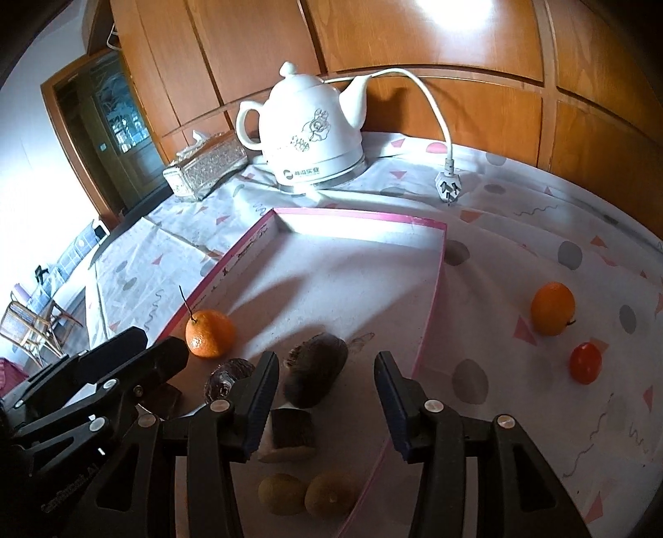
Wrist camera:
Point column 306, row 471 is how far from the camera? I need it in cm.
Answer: It's about 12.0 cm away.
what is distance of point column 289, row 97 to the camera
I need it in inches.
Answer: The depth is 10.5 in.
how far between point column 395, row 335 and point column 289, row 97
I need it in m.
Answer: Estimated: 0.319 m.
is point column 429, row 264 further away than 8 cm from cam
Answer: Yes
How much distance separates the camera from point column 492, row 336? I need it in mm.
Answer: I'd estimate 150 mm.
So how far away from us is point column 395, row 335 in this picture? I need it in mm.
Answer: It's 168 mm away.
